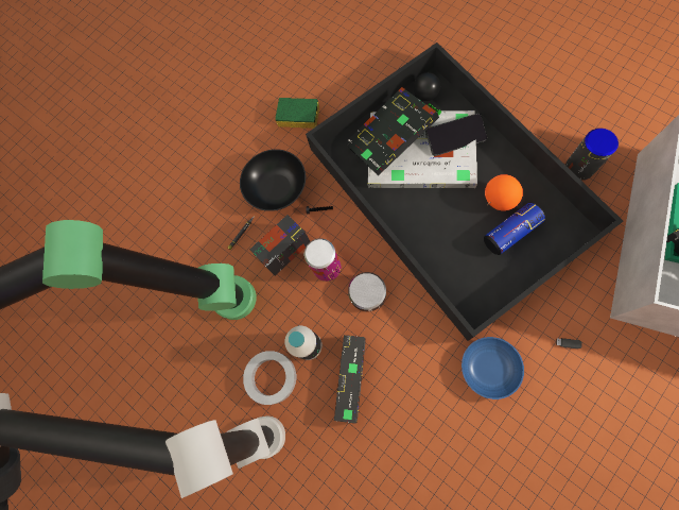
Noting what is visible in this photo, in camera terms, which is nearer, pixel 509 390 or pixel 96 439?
pixel 96 439

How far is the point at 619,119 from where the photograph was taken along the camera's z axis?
109.0 cm

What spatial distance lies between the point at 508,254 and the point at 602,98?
471 mm

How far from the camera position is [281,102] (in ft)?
3.838

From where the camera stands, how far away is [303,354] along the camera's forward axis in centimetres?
91.3

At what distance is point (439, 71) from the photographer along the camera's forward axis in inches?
46.24

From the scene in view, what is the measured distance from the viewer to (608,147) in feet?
3.098

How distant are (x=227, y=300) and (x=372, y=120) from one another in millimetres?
557

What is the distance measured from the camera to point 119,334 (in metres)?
1.073

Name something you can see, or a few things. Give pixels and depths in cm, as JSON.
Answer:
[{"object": "phone", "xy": [455, 134], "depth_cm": 107.9}, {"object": "book", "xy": [392, 130], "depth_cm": 107.5}, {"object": "can", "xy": [592, 153], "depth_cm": 95.0}, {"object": "box", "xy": [350, 379], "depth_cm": 94.9}]

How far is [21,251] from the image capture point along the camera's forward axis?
116.5cm

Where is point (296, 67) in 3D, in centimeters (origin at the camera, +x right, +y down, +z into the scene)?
(-11.7, -51.0, 123.6)

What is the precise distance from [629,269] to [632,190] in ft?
0.690

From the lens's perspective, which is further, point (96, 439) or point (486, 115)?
point (486, 115)

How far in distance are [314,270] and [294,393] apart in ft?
0.897

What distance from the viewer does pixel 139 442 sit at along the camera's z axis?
1.834 feet

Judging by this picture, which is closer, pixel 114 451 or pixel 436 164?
pixel 114 451

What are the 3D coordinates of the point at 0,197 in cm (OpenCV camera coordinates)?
(-91.1, -15.5, 122.0)
